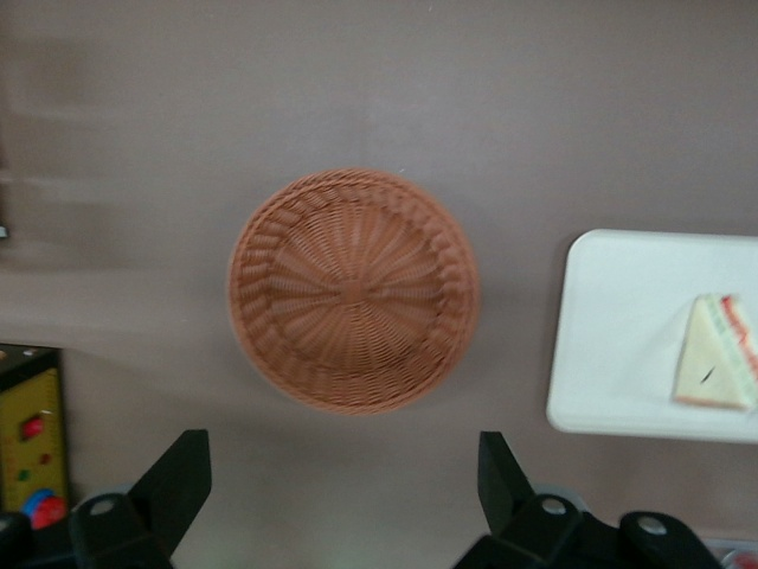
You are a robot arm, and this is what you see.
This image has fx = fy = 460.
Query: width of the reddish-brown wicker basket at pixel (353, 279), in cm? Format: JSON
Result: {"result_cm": 28.9}
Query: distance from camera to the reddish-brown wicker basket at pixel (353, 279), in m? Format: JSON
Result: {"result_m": 0.568}
